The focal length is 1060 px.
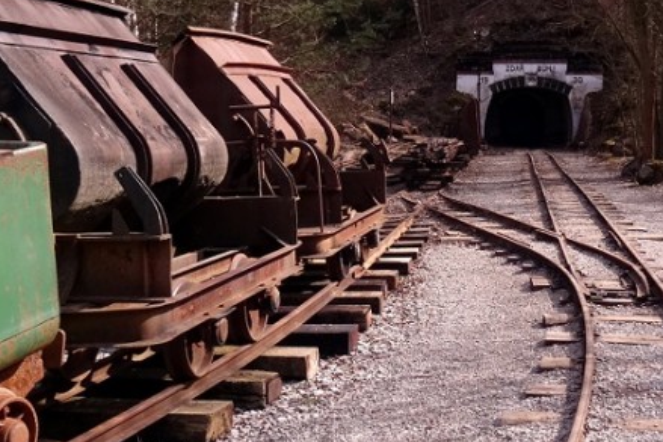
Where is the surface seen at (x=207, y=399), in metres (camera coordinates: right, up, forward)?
(-0.76, -1.10, 6.80)

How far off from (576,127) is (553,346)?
34.2m

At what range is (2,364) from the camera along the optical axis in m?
4.78

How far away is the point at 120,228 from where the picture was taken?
6399mm

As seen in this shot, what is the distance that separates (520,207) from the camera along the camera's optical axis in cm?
1881

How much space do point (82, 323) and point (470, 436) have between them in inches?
87.9

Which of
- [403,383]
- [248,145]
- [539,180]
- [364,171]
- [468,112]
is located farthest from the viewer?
[468,112]

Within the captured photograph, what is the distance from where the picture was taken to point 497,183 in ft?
81.2

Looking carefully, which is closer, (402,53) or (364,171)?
(364,171)

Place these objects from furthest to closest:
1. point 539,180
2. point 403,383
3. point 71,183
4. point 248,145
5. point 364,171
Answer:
1. point 539,180
2. point 364,171
3. point 248,145
4. point 403,383
5. point 71,183

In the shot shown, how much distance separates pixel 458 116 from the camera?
36915 millimetres

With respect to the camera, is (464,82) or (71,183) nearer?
(71,183)

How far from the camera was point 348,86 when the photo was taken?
136 ft

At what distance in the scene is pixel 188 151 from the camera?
7.45 m

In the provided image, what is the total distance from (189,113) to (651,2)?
2013cm

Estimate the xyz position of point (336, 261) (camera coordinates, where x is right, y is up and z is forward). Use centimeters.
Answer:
(5, -37, 988)

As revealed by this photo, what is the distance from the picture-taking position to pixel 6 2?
6412 mm

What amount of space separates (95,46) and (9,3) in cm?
93

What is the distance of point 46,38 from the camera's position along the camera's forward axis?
6588 mm

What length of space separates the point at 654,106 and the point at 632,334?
19.5 meters

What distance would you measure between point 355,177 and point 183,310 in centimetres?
648

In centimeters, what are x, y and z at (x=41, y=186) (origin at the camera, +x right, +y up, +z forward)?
(-134, 17, 508)

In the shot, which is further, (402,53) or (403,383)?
(402,53)
